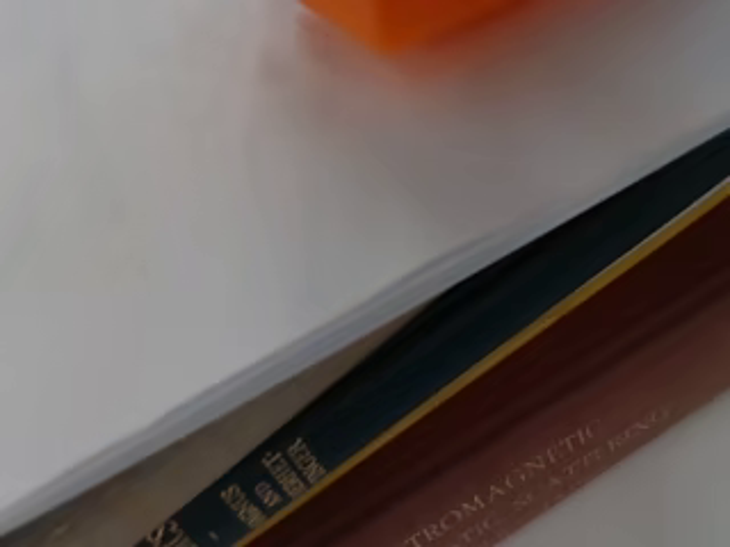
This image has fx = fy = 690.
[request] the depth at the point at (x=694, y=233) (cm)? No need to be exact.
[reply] Around 18 cm
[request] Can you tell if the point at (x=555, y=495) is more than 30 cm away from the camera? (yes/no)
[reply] No
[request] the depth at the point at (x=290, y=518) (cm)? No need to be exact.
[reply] Around 16 cm
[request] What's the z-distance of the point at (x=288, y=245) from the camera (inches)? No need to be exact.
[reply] Around 4 in
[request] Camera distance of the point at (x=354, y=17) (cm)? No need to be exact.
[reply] Around 13 cm
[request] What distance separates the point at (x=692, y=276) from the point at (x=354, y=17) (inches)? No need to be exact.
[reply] Around 4 in
